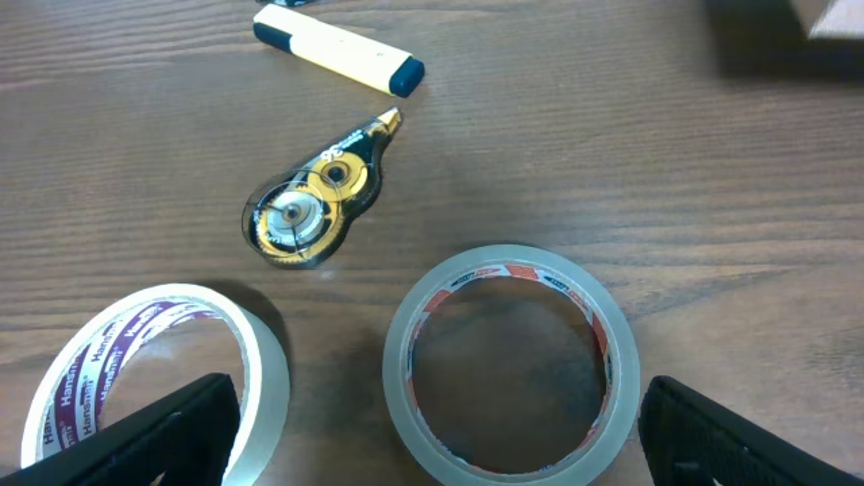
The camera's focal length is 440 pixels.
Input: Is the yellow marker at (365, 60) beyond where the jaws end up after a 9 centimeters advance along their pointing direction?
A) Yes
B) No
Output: A
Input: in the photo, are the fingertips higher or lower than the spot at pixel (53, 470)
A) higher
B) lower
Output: A
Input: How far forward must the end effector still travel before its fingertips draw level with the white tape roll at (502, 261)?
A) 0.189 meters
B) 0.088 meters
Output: B
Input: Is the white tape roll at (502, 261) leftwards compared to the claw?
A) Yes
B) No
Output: B
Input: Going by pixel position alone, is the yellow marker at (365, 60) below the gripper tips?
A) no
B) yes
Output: A
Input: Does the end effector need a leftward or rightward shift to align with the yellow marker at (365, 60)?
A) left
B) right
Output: A
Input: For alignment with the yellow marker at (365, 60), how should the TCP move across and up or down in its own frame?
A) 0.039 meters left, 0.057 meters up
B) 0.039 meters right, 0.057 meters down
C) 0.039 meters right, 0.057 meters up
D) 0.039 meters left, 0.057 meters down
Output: A
